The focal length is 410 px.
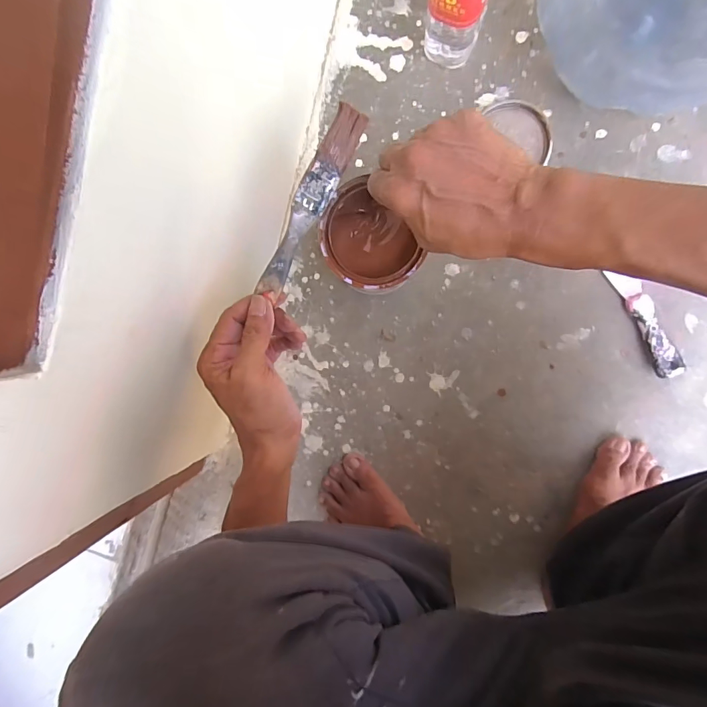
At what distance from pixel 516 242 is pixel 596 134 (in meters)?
0.329

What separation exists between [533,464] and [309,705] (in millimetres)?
417

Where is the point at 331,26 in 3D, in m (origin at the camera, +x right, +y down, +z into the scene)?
(-0.026, -0.378, 0.475)

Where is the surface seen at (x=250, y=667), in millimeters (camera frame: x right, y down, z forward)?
(-42, 129, 169)

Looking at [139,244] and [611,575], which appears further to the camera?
[611,575]

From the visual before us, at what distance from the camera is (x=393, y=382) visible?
1.724 feet

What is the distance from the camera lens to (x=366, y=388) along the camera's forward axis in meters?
0.529

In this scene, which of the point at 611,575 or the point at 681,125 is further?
the point at 681,125

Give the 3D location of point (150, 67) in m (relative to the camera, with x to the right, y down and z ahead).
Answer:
(-0.127, -0.179, 0.258)

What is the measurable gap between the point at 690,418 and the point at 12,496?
2.153 feet

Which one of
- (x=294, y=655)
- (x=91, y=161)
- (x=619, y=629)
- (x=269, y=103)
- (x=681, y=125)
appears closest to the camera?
(x=294, y=655)

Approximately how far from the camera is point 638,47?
343 mm

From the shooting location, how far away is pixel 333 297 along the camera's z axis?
1.689ft

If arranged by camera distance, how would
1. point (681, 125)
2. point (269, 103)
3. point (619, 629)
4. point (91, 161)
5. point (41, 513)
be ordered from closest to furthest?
point (91, 161) → point (41, 513) → point (619, 629) → point (269, 103) → point (681, 125)

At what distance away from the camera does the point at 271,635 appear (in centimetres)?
18.3

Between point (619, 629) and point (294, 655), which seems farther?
point (619, 629)

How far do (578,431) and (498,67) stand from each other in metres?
0.438

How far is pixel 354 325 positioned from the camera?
1.704ft

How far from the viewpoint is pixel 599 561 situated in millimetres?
423

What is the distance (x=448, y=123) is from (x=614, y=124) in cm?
34.0

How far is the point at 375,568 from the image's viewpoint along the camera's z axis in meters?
0.290

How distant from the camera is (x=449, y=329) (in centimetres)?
51.1

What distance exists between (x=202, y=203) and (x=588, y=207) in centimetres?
28.0
